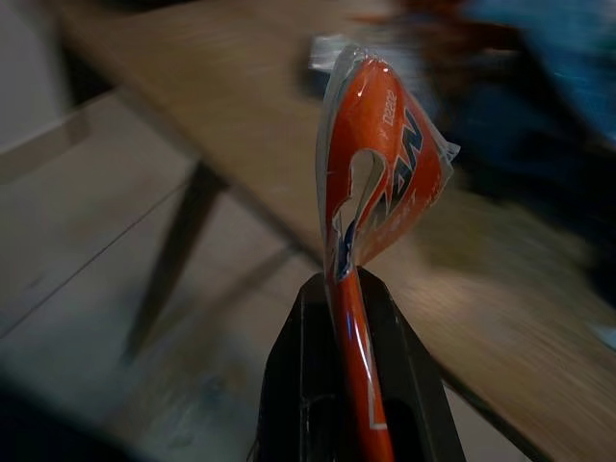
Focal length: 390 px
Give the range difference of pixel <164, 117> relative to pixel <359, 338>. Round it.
I'd say 0.19 m.
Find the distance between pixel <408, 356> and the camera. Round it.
I'd say 0.07 m.
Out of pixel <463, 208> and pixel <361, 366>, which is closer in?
Pixel <361, 366>, I think.
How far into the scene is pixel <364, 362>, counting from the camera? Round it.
Somewhere near 0.06 m.
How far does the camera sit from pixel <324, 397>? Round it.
Its depth is about 0.06 m.
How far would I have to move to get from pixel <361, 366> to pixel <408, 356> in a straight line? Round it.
Roughly 0.01 m.
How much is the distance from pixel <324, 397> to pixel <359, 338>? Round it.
Estimated: 0.01 m.
